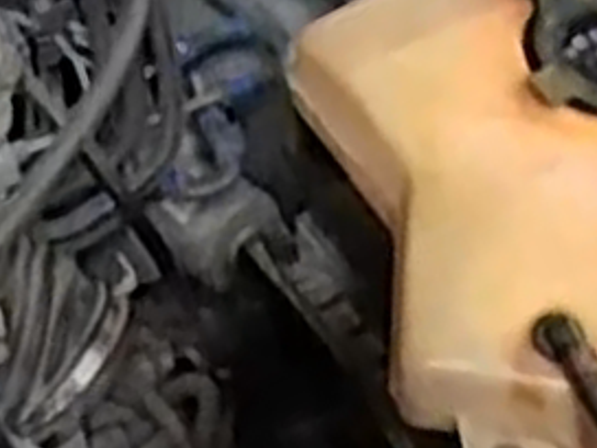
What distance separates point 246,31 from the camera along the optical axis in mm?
997

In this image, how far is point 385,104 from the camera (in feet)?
2.422

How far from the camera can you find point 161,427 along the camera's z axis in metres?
1.035

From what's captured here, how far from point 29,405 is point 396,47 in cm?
27.5

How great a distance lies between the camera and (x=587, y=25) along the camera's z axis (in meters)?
0.773

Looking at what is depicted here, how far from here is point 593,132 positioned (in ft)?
2.448

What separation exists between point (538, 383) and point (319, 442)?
349mm

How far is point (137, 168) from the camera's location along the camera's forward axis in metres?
0.913

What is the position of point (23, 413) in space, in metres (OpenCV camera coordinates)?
(-0.147, 0.102, 0.829)

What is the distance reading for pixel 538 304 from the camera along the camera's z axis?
69.7 cm

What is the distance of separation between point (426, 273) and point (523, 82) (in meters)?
0.116

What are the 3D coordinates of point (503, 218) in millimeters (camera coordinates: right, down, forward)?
(91, -3, 712)

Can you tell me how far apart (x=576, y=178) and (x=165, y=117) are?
0.279 m

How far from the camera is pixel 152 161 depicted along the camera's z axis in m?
0.914

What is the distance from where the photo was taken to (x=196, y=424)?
1020 mm

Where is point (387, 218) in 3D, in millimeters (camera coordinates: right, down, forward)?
(42, -3, 758)
